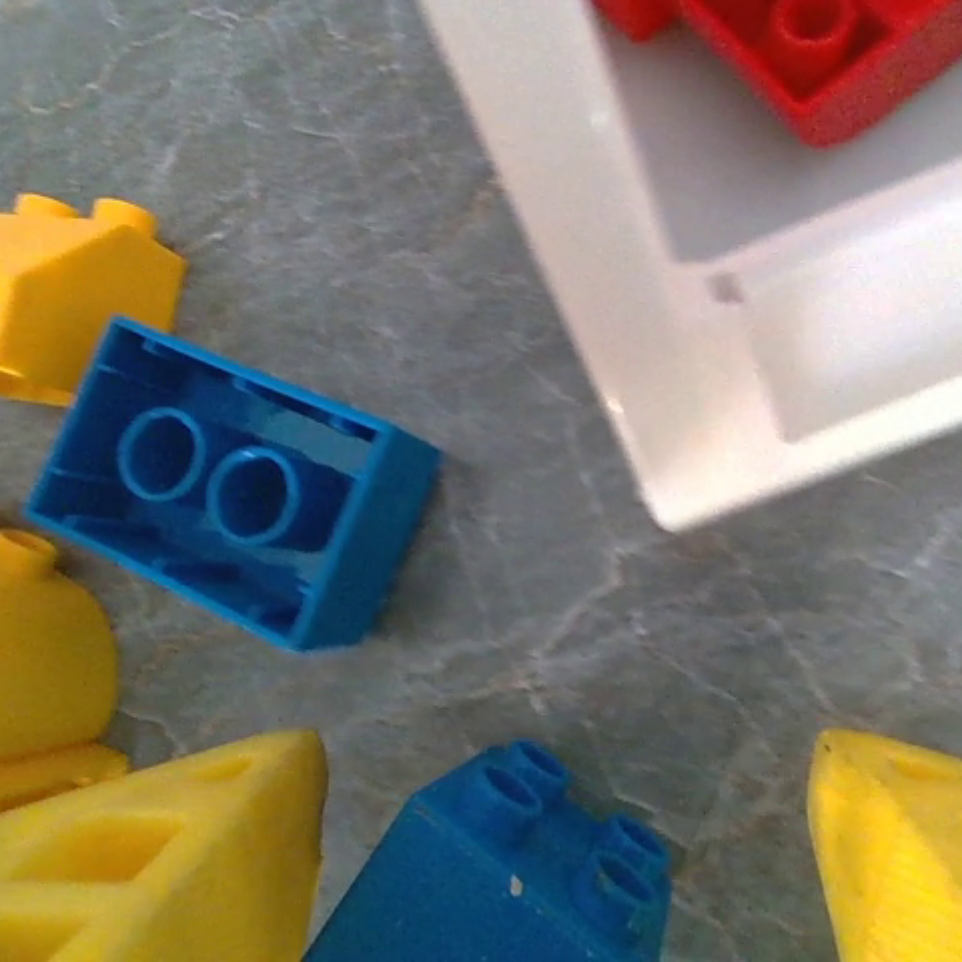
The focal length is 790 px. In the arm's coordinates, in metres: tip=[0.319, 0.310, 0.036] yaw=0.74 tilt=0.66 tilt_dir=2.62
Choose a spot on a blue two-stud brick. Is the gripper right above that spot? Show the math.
Blue two-stud brick: pixel (490, 868)
Going straight down, the gripper lands at: (602, 742)
Offset right in the image ≈ -0.006 m
Offset up in the image ≈ -0.008 m
Image right, in the arm's axes = (cos(yaw), sin(yaw)) = (cos(0.74), sin(0.74)) = (0.738, 0.674)
Image up, in the arm's axes = (-sin(yaw), cos(yaw)) = (-0.674, 0.738)
Move = offset right × image right + offset up × image up = -0.006 × (0.738, 0.674) + (-0.008) × (-0.674, 0.738) = (0.001, -0.010) m
Target = tip + move = (0.319, 0.310) + (0.001, -0.010) = (0.320, 0.300) m
Distance to move = √(0.001² + (-0.010)²) = 0.010 m
Lined up (within 0.02 m)? 0.010 < 0.02, so yes
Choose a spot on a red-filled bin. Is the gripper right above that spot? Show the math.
Red-filled bin: pixel (580, 263)
Going straight down, the gripper lands at: (602, 742)
Offset right in the image ≈ 0.010 m (measured parallel to the ground, though from here the point appears left of the landing spot)
Offset up in the image ≈ 0.046 m
Image right, in the arm's axes = (cos(yaw), sin(yaw)) = (cos(0.74), sin(0.74)) = (0.738, 0.674)
Image up, in the arm's axes = (-sin(yaw), cos(yaw)) = (-0.674, 0.738)
Move = offset right × image right + offset up × image up = 0.010 × (0.738, 0.674) + 0.046 × (-0.674, 0.738) = (-0.024, 0.041) m
Target = tip + move = (0.319, 0.310) + (-0.024, 0.041) = (0.295, 0.351) m
Distance to move = √((-0.024)² + 0.041²) = 0.048 m
Lined up (within 0.02 m)? 0.048 ≥ 0.02, so no
